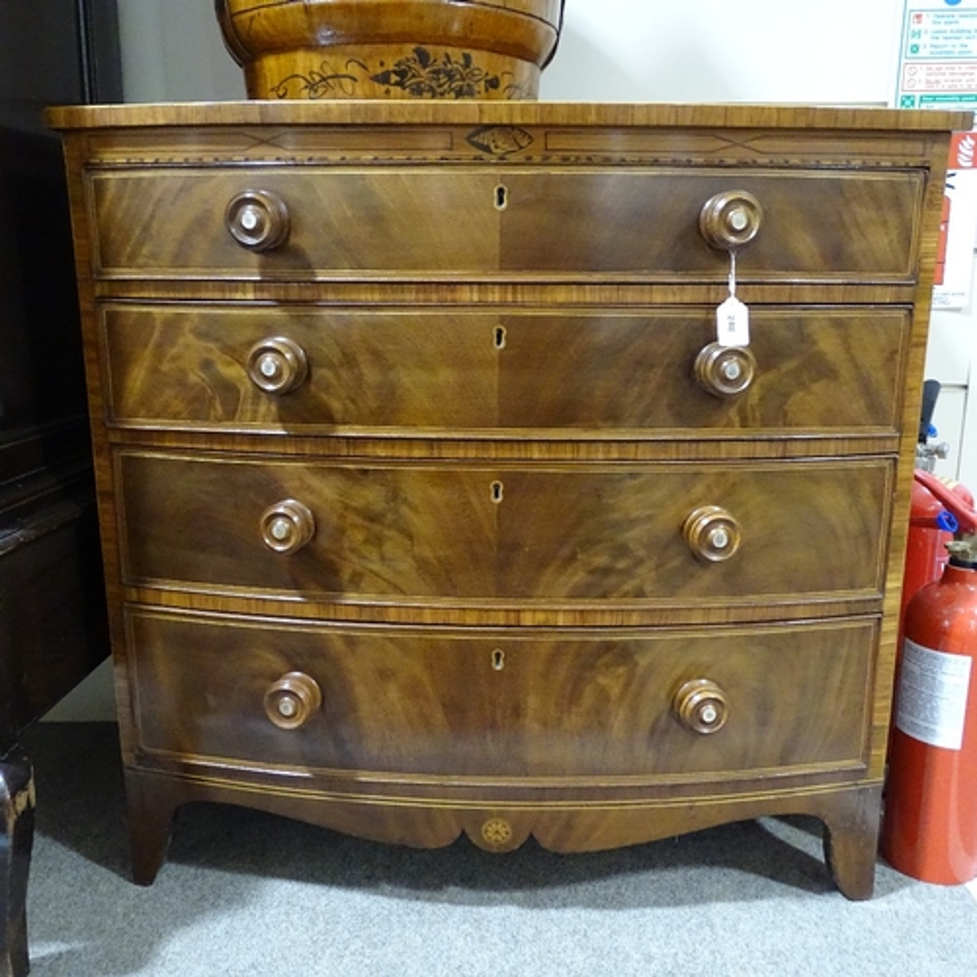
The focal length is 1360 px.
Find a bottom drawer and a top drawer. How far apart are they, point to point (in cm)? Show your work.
Bottom drawer: pixel (503, 696), depth ≈ 156.0 cm
Top drawer: pixel (499, 225), depth ≈ 145.7 cm
Gap across the image ≈ 52.2 cm
Depth gap = 156.0 − 145.7 = 10.3 cm
Distance = √(gap across the image² + depth gap²) = √(52.2² + 10.3²) = 53.2 cm
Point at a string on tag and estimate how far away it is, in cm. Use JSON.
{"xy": [733, 313], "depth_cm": 145.7}
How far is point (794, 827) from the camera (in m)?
1.842
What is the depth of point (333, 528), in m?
1.537
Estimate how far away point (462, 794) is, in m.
1.584
